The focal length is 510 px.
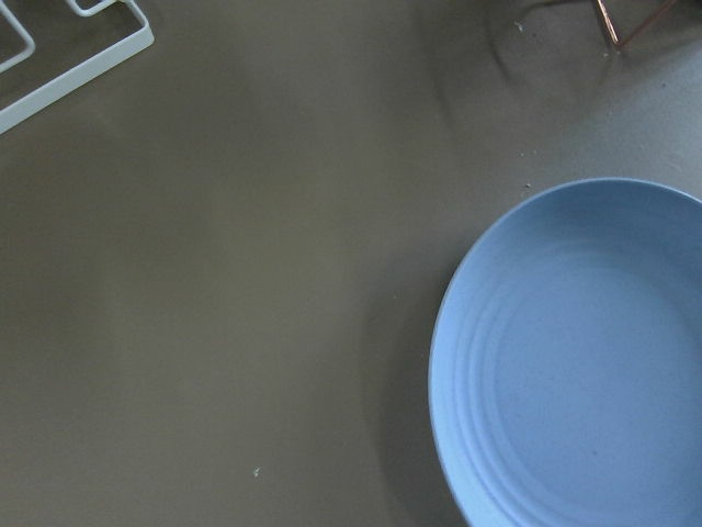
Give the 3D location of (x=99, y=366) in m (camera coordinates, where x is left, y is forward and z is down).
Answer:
(0.128, 0.258, 0.051)

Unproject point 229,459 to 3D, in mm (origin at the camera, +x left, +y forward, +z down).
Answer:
(61, 258, 98)

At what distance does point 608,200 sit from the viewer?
0.962 feet

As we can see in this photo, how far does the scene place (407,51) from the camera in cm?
31.5

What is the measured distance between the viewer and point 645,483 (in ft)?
0.918

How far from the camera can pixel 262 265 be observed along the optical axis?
279mm

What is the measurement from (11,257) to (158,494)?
143 millimetres

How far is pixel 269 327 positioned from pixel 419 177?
0.404 feet

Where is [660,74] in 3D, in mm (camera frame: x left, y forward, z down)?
(-206, 337, -127)

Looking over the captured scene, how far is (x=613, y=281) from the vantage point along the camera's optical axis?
30.2 centimetres

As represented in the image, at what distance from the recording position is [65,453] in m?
0.248

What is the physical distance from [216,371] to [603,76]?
302 millimetres

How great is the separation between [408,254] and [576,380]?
118 millimetres

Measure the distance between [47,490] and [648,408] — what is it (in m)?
0.320

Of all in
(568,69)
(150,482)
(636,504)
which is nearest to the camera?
(150,482)

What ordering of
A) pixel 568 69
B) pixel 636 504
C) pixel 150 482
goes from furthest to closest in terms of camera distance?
1. pixel 568 69
2. pixel 636 504
3. pixel 150 482

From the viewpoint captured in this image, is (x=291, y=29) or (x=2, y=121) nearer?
(x=2, y=121)

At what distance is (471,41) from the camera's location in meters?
0.322

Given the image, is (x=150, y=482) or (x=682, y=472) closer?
(x=150, y=482)

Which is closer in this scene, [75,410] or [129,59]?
[75,410]

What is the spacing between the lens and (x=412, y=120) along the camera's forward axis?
0.307 meters

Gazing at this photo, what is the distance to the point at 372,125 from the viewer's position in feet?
0.992

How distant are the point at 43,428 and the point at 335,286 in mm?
162
